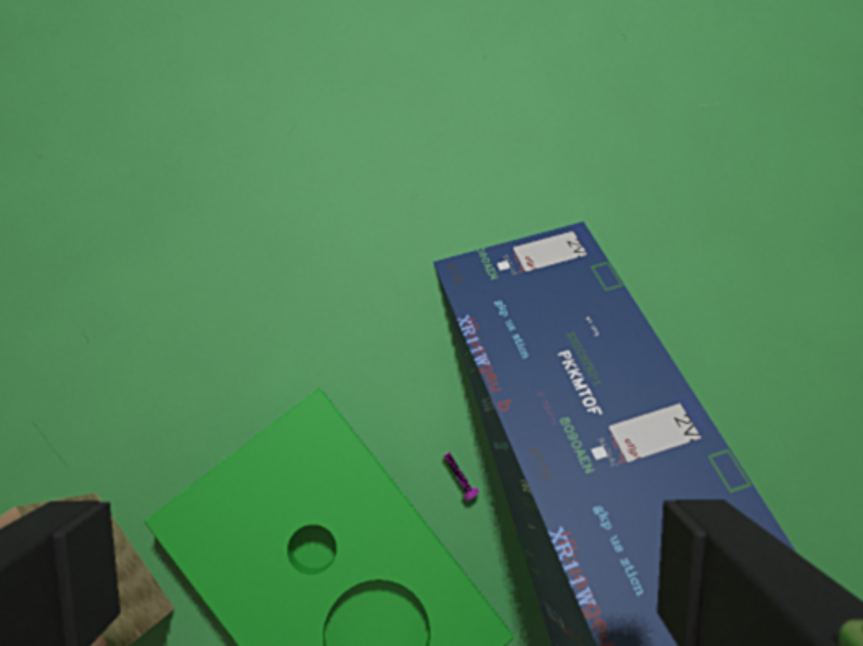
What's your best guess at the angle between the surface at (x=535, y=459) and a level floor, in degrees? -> 27 deg
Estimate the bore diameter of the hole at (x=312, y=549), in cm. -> 1.5 centimeters
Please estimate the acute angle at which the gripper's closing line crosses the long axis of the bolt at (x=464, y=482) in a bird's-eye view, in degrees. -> 58 deg
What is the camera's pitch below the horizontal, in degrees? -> 77 deg
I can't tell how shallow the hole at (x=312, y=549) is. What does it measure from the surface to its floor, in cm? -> 1.0 centimeters
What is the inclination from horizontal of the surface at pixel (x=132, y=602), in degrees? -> 90 deg
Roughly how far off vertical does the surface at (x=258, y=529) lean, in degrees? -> 90 deg
